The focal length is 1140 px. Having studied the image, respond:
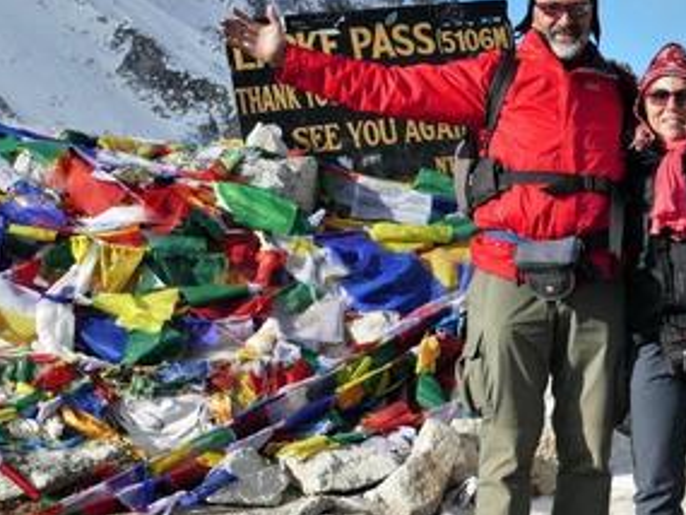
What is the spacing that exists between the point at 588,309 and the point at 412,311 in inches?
125

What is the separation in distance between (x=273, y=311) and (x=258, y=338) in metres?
0.34

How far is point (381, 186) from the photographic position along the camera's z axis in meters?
8.38

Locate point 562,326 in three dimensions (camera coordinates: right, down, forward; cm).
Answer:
(72, 23, 379)

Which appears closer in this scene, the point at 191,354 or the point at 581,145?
the point at 581,145

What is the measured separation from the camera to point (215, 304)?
695cm

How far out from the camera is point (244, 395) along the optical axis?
6132mm

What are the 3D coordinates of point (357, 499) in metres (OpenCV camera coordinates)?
(0.06, 1.11, 5.18)

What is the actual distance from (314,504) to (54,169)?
413cm

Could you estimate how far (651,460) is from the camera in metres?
3.76

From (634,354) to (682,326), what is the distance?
225mm

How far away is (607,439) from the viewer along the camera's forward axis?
3792 mm

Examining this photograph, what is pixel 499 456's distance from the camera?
3.76 m

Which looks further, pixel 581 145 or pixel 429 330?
pixel 429 330

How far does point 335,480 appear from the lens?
5229mm

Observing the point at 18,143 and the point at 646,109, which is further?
the point at 18,143

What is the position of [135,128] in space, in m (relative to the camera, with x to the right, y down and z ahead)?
(-13.42, -8.34, 73.08)

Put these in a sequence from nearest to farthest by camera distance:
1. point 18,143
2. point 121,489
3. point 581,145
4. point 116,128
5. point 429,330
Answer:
point 581,145 < point 121,489 < point 429,330 < point 18,143 < point 116,128

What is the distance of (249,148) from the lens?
8.47 m

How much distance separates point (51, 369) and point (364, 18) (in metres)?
4.34

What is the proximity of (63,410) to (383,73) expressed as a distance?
2903 millimetres

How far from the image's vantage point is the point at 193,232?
7484 mm

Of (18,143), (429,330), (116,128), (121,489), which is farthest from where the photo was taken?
(116,128)
